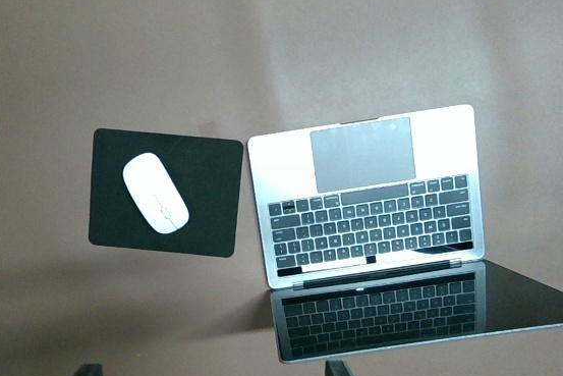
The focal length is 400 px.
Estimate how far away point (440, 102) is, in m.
0.526
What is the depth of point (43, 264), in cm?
56.1
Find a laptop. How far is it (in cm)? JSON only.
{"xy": [372, 199], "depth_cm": 53.6}
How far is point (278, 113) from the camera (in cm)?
53.2
